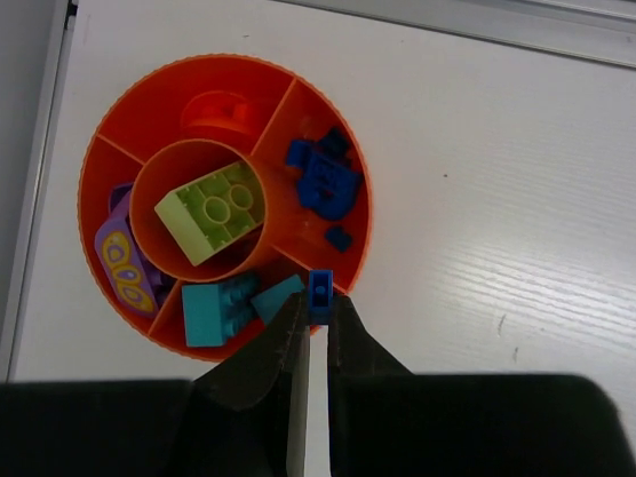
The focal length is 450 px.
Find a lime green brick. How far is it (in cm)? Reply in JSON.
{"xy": [212, 212], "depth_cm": 19.7}
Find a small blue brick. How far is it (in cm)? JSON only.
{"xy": [270, 301], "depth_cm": 25.0}
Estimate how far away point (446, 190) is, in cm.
29.6
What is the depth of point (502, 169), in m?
0.291
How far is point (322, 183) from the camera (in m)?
0.249
